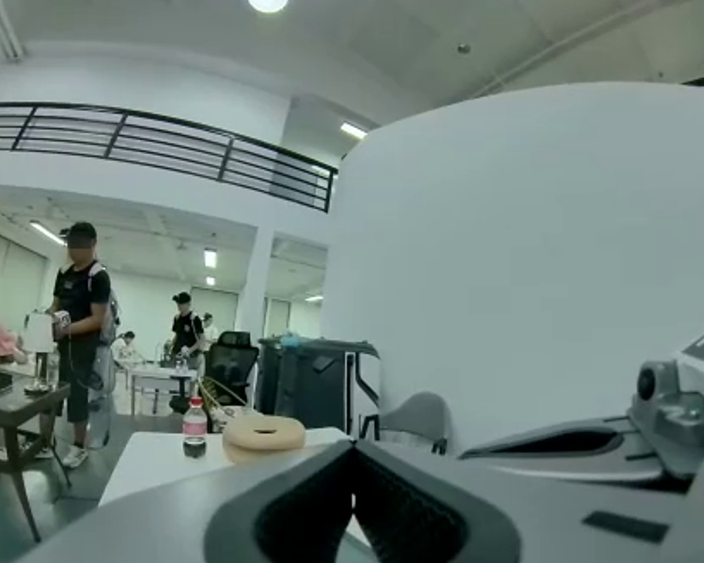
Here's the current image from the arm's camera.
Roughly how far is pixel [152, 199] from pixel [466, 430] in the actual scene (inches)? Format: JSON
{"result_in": 144.6}
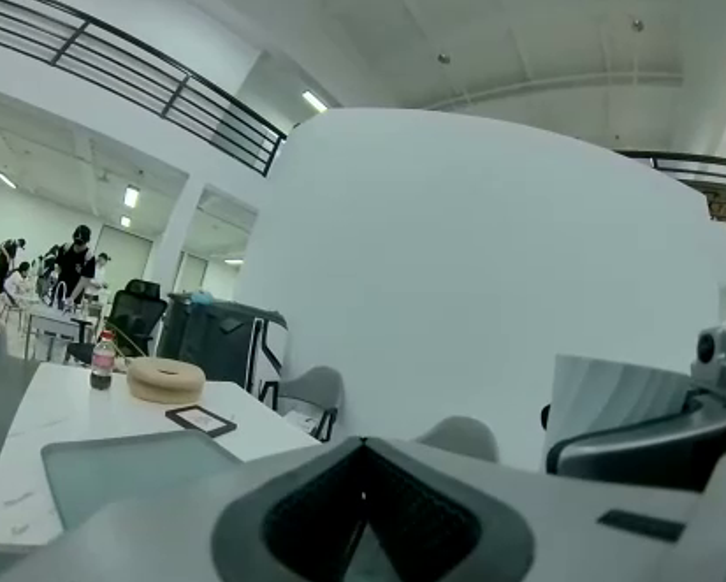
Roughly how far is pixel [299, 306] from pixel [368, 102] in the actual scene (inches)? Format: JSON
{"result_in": 175.5}
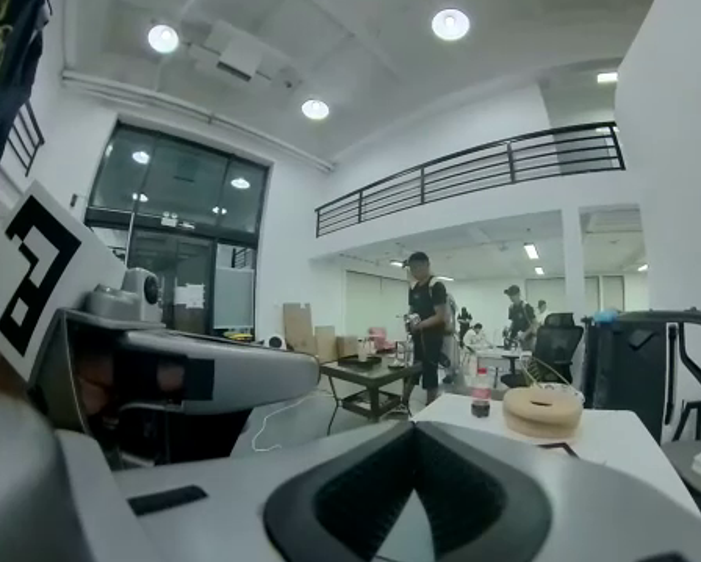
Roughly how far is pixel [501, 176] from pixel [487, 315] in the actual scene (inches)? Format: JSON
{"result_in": 166.8}
